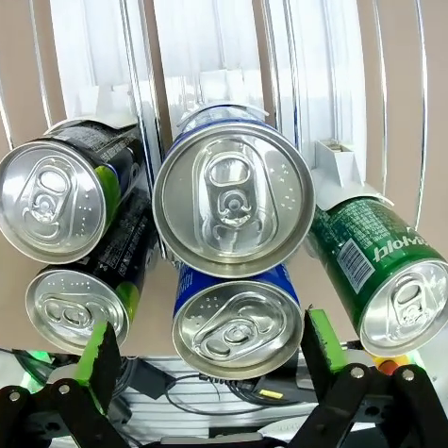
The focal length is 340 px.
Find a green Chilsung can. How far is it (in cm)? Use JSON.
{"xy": [396, 287], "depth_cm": 11.3}
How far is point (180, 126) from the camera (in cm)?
22.4
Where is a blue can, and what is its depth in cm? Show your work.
Location: (237, 329)
Edge pixels: (173, 322), (302, 321)
Size in the image = √((302 − 173)² + (322 − 321)²) = 129 px
Physical size ≈ 4.9 cm
Distance from the camera = focal length × physical size / size in the image = 340 × 4.9 / 129 = 12.9 cm
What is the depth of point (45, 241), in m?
0.134
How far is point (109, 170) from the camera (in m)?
0.136
